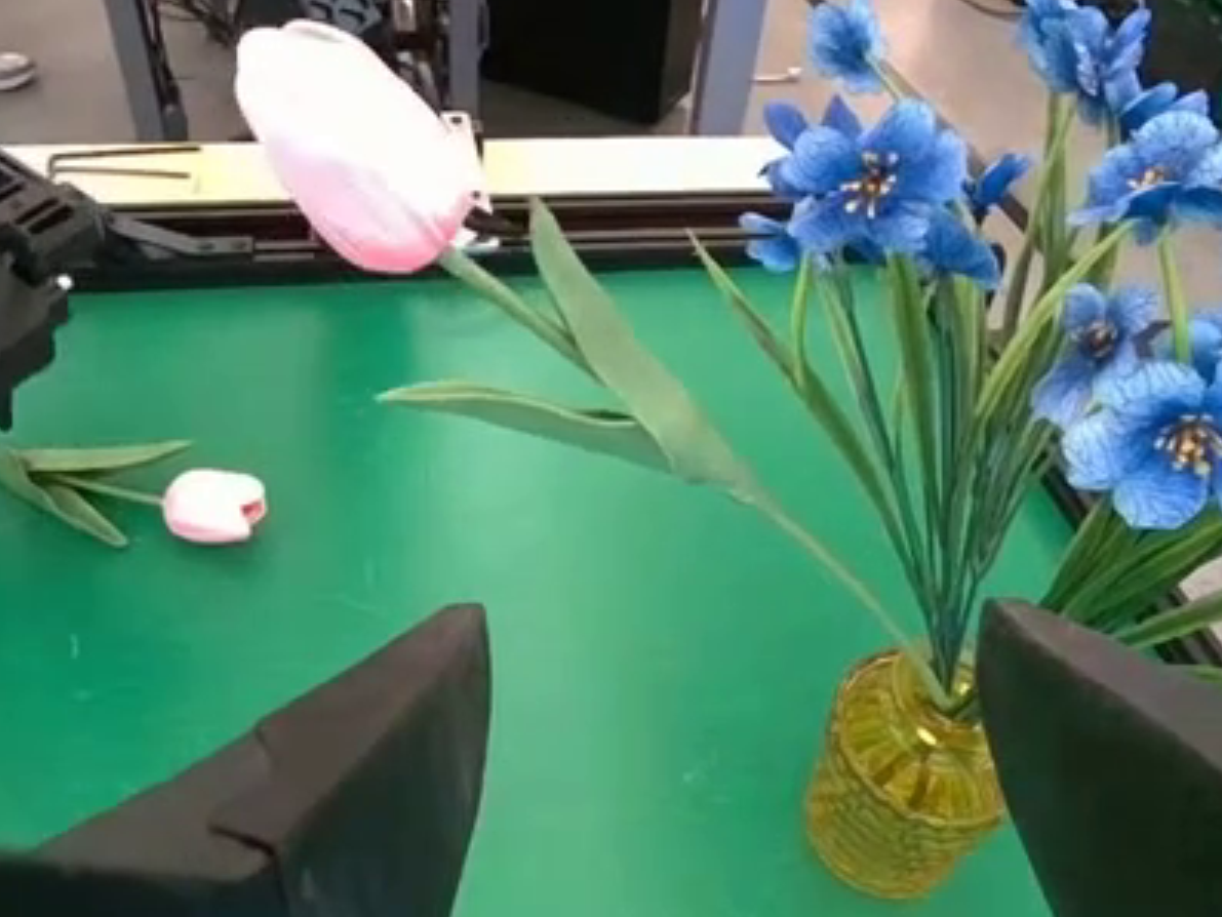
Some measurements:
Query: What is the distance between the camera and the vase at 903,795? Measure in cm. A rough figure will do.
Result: roughly 33 cm
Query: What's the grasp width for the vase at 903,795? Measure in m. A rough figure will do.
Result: roughly 0.06 m
